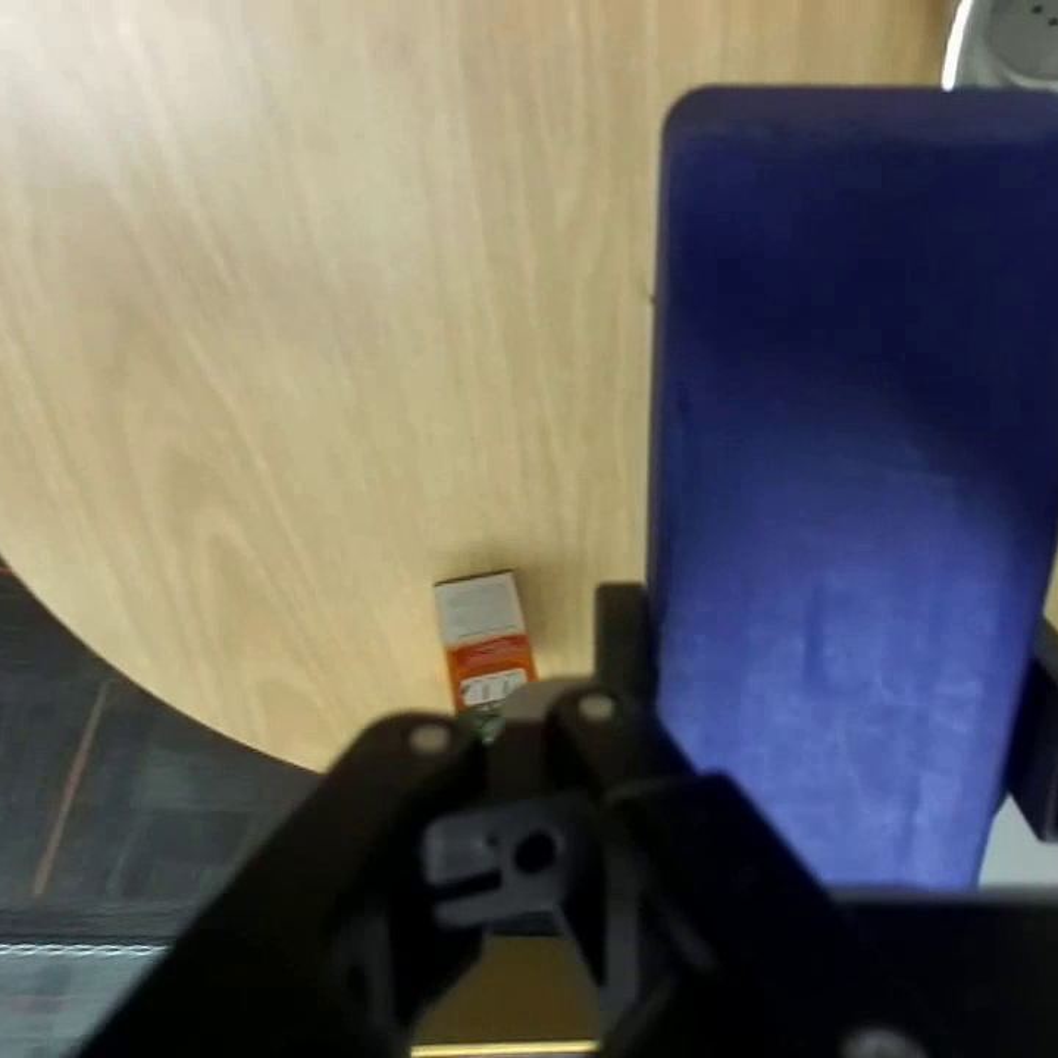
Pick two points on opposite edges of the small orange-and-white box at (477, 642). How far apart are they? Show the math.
Physical span ≈ 4.8 cm
Opposite edges: (445, 650), (526, 632)
Span in the image = √((526 - 445)² + (650 - 632)²) = 83 px
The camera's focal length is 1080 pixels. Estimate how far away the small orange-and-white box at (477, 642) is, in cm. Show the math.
Distance from the camera = focal length × physical span / span in the image = 1080 × 4.8 / 83 = 62.5 cm
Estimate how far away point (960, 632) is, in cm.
13.9
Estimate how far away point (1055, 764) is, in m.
0.135
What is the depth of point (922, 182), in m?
0.116
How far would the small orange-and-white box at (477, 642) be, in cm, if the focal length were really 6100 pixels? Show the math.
Distance from the camera = focal length × physical span / span in the image = 6100 × 4.8 / 83 = 352.8 cm
